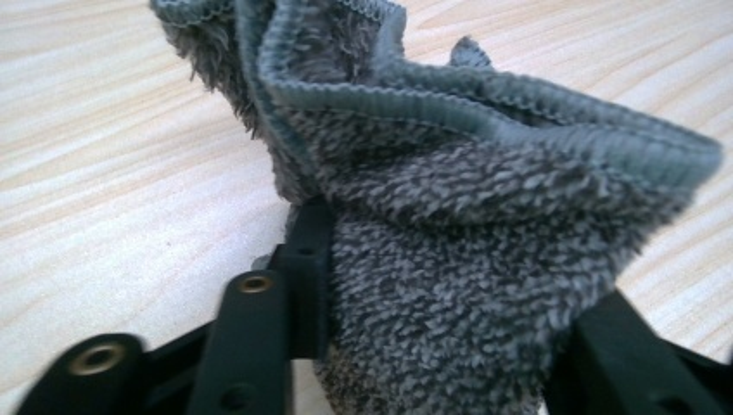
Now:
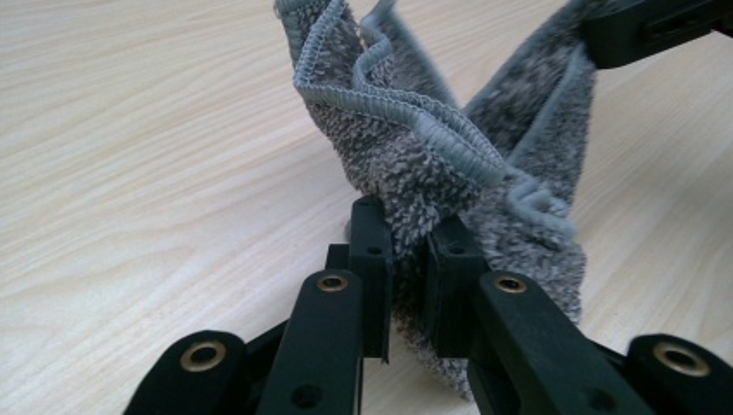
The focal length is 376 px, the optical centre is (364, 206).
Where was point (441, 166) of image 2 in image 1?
moved
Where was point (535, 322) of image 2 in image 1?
on the gripper
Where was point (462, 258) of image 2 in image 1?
on the gripper
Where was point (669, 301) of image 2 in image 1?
out of view
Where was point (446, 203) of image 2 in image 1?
moved
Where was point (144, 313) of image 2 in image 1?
out of view
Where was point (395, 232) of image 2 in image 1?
moved
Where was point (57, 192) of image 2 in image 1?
out of view
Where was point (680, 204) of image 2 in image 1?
out of view
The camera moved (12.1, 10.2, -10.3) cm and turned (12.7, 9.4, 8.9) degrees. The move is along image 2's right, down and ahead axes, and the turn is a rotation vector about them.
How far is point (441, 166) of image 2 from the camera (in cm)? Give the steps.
Match in image 1: it moved, so can't triangulate
Estimated depth ≈ 9.2 cm
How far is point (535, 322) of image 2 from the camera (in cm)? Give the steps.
Match in image 1: it moves with the camera, so can't triangulate
Estimated depth ≈ 6.2 cm
